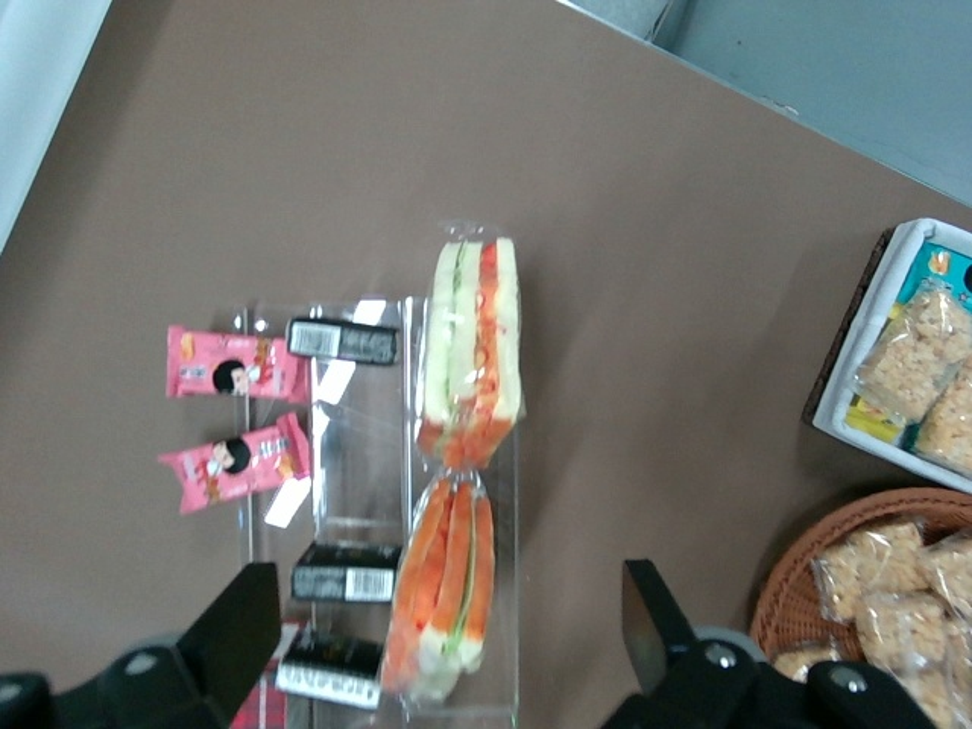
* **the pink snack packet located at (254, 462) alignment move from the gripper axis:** Left: 7.3 inches / down: 2.6 inches
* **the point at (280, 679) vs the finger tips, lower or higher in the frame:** Lower
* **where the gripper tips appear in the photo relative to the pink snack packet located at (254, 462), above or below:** Below
